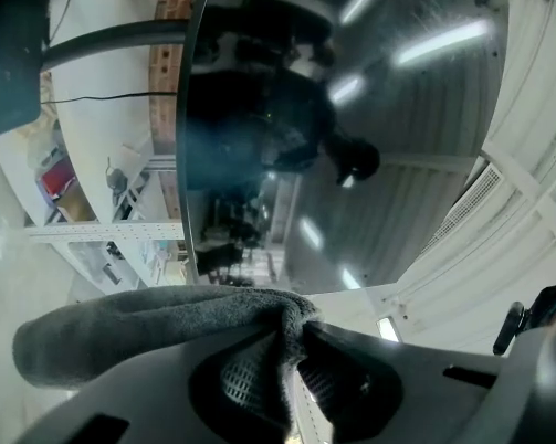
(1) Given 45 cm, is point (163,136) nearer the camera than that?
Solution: no
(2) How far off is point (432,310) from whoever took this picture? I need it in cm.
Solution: About 122 cm.
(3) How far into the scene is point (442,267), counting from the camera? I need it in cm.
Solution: About 120 cm from the camera.
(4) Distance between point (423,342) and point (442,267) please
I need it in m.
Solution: Straight line: 0.93 m.
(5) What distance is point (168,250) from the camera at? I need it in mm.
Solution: The camera is 1270 mm from point (168,250).
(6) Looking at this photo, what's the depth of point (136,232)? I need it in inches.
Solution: 25 in.
